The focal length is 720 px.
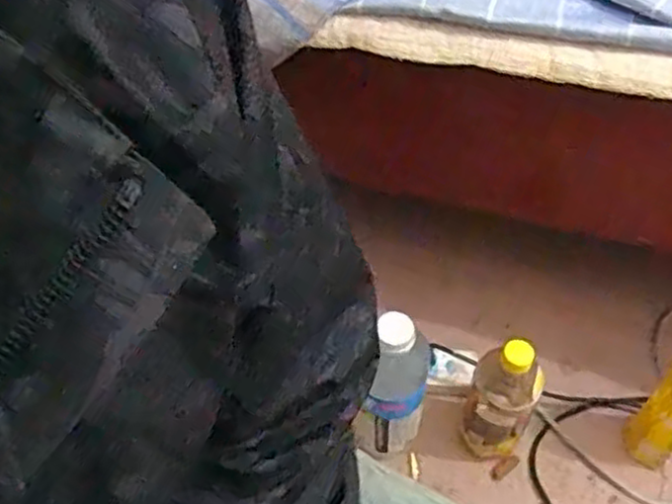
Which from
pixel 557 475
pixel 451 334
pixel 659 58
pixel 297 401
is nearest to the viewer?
pixel 297 401

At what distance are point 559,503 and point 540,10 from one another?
1.750 ft

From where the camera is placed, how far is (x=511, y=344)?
2.376 feet

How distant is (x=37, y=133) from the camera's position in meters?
0.139

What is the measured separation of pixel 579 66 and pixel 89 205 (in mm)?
576

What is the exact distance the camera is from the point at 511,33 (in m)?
0.642

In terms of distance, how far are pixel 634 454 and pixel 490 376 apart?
0.234 meters

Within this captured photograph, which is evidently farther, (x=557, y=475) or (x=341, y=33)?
(x=557, y=475)

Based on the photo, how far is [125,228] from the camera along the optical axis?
0.465ft

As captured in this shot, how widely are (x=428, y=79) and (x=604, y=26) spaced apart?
0.157 m

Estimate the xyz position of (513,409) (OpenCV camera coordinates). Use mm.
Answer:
(180, 160, 737)

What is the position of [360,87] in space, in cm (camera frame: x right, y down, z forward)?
(2.4, -16.3, 71.4)

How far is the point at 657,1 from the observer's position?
0.630 m

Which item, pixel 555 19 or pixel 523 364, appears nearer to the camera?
pixel 555 19

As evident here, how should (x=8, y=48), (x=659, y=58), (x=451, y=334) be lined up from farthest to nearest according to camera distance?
(x=451, y=334) > (x=659, y=58) > (x=8, y=48)

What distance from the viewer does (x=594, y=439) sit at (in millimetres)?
855

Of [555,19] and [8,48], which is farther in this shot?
[555,19]

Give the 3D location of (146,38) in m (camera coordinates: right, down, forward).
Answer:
(-0.046, -0.051, 0.172)

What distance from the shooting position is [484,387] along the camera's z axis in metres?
0.741

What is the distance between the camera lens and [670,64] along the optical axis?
61.3 cm

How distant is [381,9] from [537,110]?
170 millimetres

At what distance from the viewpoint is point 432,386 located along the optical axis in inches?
35.43
